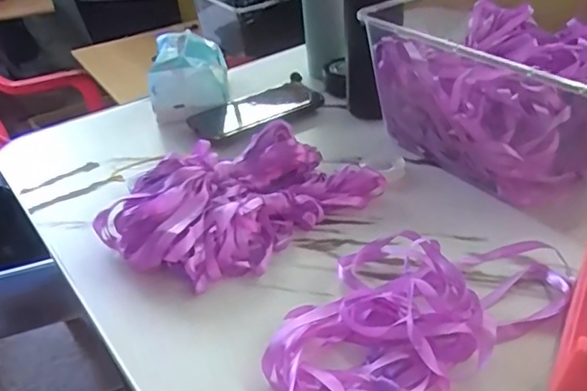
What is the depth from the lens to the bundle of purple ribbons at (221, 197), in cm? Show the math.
Edge pixels: (94, 228), (385, 182)
Physical span across the line of sight ≈ 28.7 cm
Span in the image = sqrt((385 - 94)^2 + (228 - 182)^2) = 295 px
Focal length ≈ 560 px
Depth = focal length * physical span / span in the image = 560 * 28.7 / 295 = 54.5 cm
